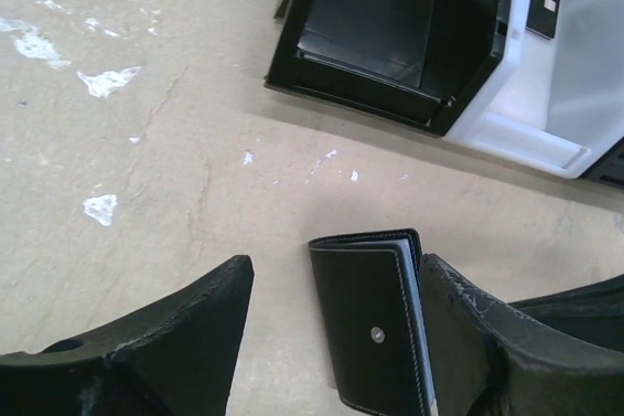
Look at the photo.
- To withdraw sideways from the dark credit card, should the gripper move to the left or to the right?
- left
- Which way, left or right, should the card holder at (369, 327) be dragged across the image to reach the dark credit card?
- right
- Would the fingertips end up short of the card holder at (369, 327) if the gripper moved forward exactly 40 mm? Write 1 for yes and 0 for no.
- 0
